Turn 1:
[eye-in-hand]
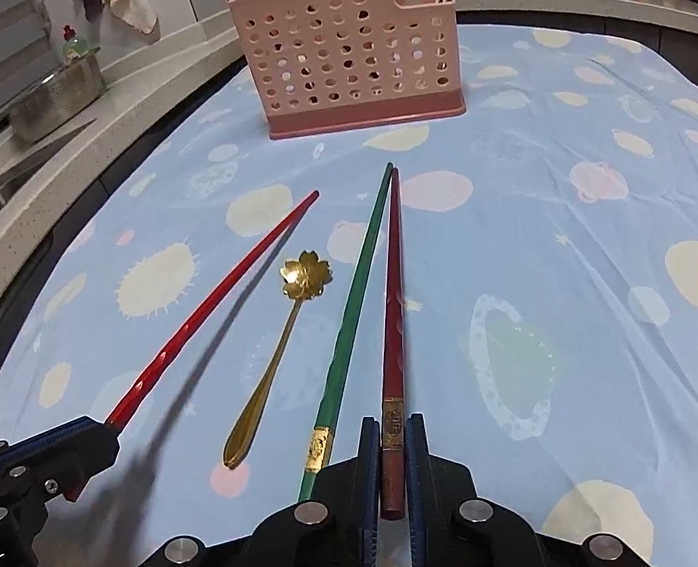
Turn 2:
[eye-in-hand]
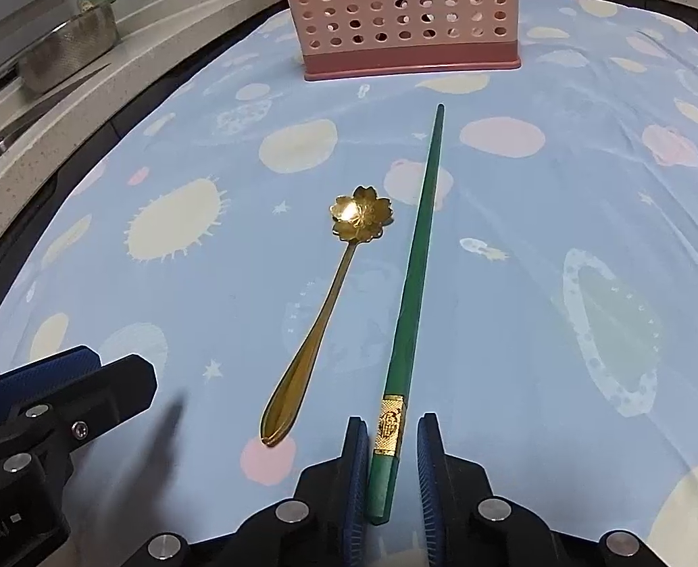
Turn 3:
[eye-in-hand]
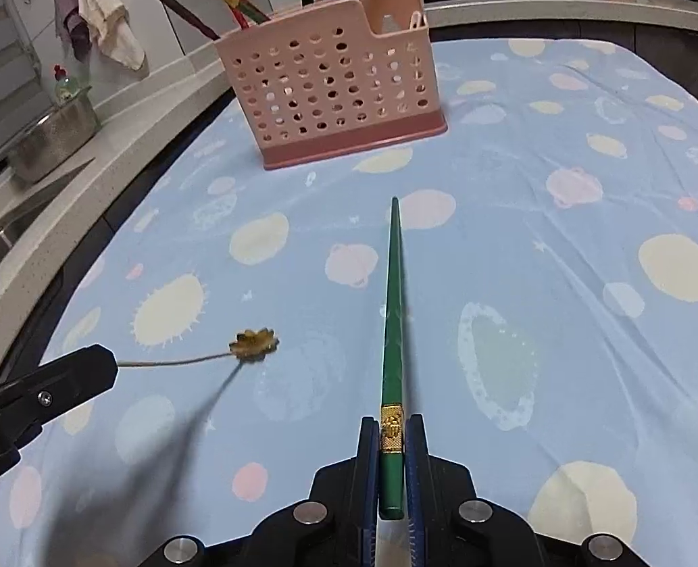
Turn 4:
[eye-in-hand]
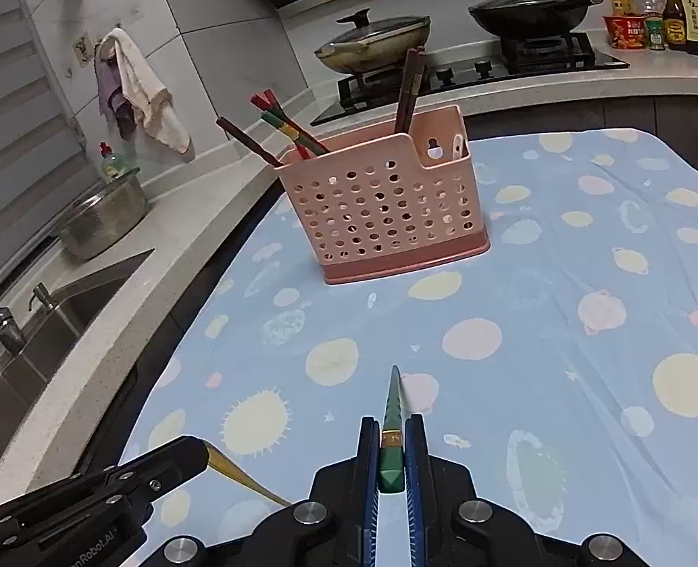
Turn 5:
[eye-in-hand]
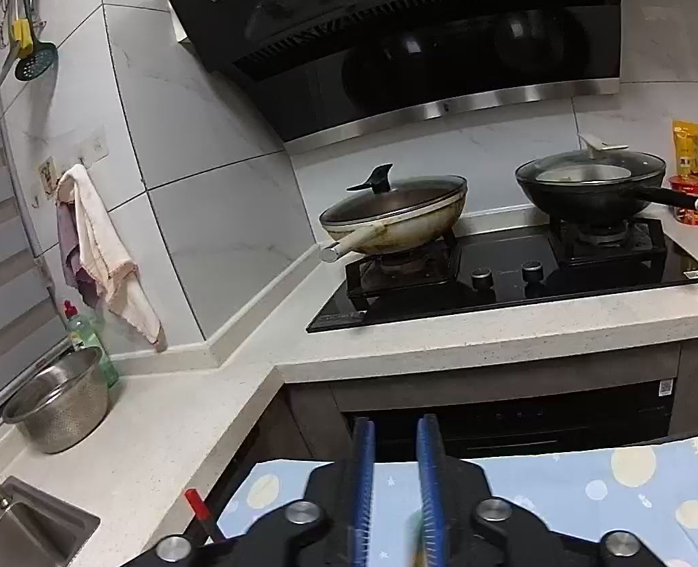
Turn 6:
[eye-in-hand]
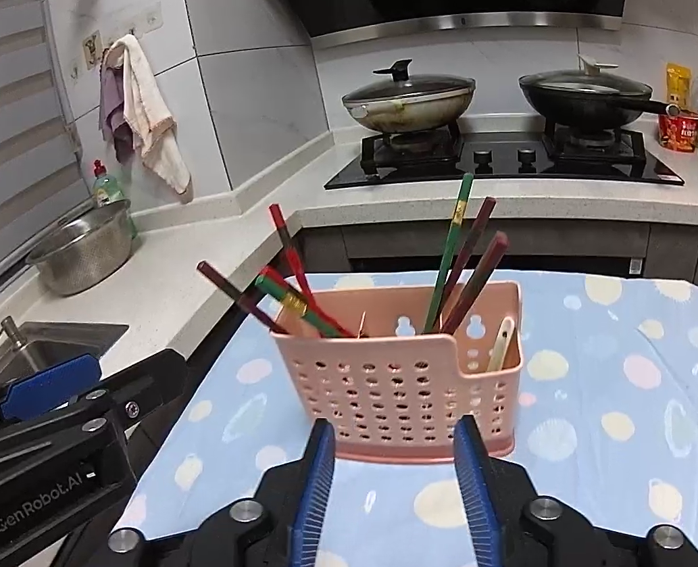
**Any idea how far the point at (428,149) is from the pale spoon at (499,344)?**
Close to 28.8 inches.

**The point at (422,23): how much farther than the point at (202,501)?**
Just about 25.6 inches.

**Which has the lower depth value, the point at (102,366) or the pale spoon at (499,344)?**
The pale spoon at (499,344) is closest.

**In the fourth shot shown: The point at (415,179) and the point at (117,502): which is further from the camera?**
I think the point at (415,179).

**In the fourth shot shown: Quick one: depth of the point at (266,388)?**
14.3 inches.

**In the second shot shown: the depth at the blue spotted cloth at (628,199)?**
Around 6.6 inches.

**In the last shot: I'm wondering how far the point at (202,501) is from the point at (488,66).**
48.0 inches or so.

